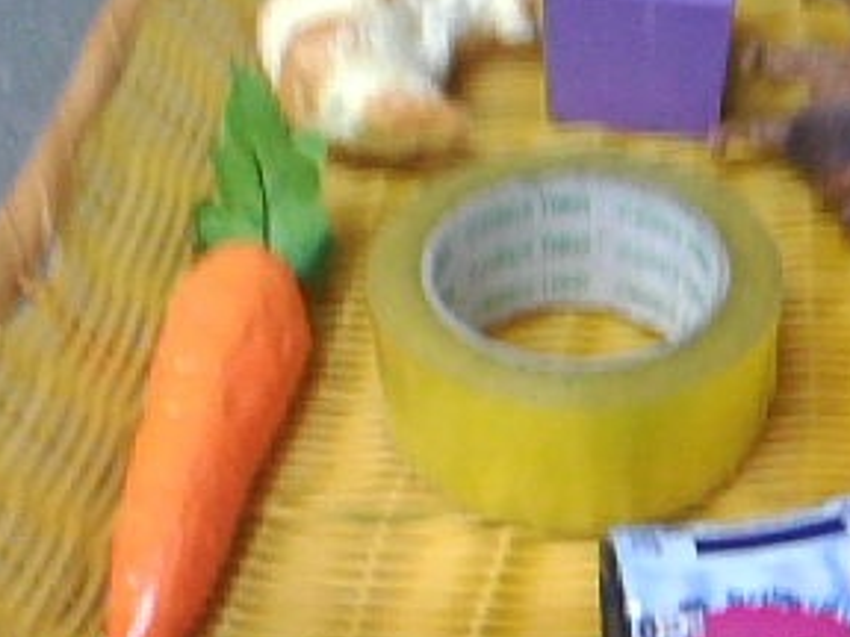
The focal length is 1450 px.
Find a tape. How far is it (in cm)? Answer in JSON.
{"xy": [547, 443], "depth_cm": 35.6}
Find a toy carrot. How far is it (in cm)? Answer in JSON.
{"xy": [234, 340], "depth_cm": 39.1}
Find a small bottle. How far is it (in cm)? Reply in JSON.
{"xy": [836, 606], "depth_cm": 31.3}
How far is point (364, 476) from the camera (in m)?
0.401
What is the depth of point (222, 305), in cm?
39.7
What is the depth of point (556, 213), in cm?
41.9
